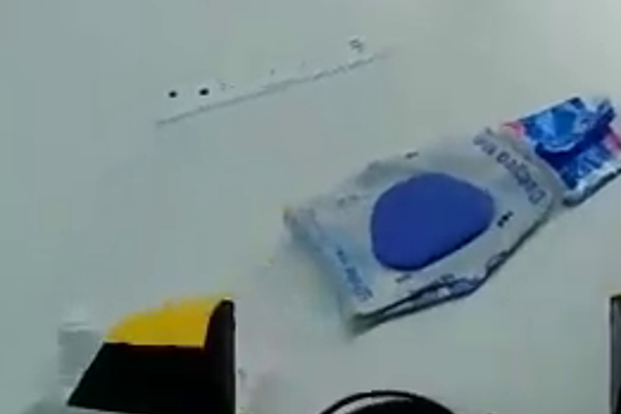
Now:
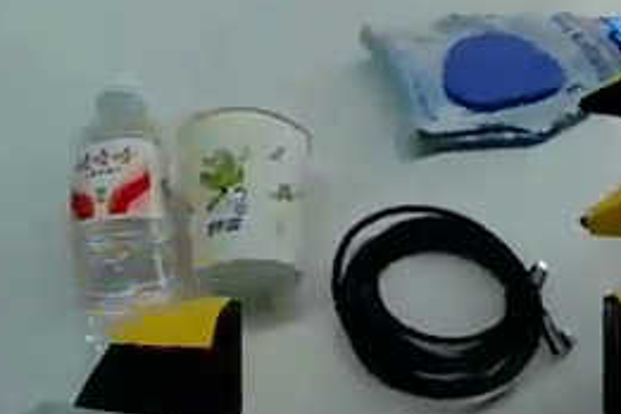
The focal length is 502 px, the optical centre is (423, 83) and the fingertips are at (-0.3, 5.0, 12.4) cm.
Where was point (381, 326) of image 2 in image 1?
out of view
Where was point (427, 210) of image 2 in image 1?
[374, 395]
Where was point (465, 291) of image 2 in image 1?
out of view
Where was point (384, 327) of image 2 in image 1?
out of view
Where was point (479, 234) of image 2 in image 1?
[426, 406]
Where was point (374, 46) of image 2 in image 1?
[296, 228]
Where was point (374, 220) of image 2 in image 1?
[330, 412]
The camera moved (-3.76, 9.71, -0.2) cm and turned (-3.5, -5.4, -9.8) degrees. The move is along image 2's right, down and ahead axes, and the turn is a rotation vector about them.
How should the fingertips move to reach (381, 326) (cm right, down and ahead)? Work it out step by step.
Same point in image 1: out of view, so can't triangulate
Depth by eye: about 23.0 cm
Right of the camera: about -2.1 cm
Down from the camera: about 12.1 cm
From the fingertips = (right, down, depth) - fingertips = (-2.1, 12.1, 23.0) - (-0.3, 5.0, 12.4) = (-1.8, 7.1, 10.6) cm
If I closed now, would that point be between the fingertips? no
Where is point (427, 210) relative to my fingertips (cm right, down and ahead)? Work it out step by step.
Same point in image 1: (374, 395)
Lens distortion: too large to triangulate
Depth by eye: about 28.0 cm
Right of the camera = (x - centre x) * depth / focal length = (427 - 423) * 28.0 / 502 = 0.2 cm
Down from the camera = (y - centre y) * depth / focal length = (210 - 83) * 28.0 / 502 = 7.1 cm
From the fingertips = (right, down, depth) - fingertips = (0.2, 7.1, 28.0) - (-0.3, 5.0, 12.4) = (0.5, 2.1, 15.6) cm
If I closed now, would that point be between the fingertips? no
